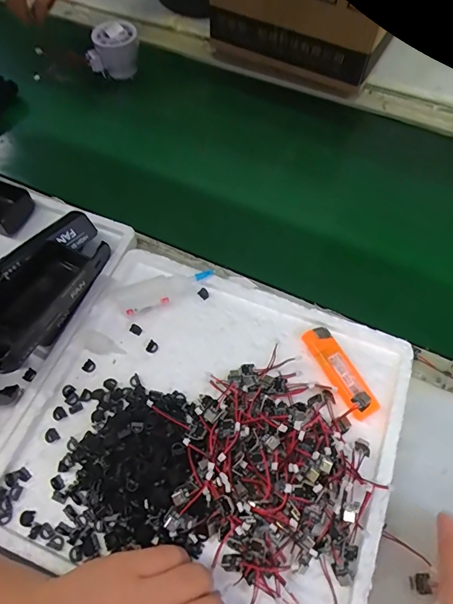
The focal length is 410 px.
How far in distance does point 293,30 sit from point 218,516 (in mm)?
544

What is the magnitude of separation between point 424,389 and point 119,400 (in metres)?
0.261

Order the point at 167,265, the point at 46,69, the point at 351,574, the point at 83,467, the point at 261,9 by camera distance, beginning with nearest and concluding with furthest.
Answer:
the point at 351,574
the point at 83,467
the point at 167,265
the point at 261,9
the point at 46,69

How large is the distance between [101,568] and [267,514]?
10.6 centimetres

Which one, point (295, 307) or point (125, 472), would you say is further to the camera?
point (295, 307)

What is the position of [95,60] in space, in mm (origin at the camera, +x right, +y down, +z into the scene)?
(-180, -332, 567)

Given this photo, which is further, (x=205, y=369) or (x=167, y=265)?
(x=167, y=265)

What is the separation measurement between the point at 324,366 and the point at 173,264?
0.162m

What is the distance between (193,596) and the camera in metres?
0.233

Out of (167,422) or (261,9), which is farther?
(261,9)

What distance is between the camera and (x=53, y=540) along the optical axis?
286mm

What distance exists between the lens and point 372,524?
0.937ft

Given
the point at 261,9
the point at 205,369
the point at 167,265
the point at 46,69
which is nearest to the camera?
the point at 205,369

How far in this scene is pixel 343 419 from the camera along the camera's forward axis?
323 millimetres

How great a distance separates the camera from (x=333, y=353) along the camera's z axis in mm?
343

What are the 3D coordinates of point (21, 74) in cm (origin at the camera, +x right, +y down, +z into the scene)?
(-31.6, -35.0, 63.4)

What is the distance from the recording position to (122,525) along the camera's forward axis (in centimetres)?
28.7

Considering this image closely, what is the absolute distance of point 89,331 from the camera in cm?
35.4

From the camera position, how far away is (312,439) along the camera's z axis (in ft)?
0.997

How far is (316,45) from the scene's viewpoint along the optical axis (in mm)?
518

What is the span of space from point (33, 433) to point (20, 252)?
0.151m

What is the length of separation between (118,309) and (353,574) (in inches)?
10.46

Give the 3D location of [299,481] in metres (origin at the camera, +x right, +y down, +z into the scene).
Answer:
(0.052, 0.129, 0.296)
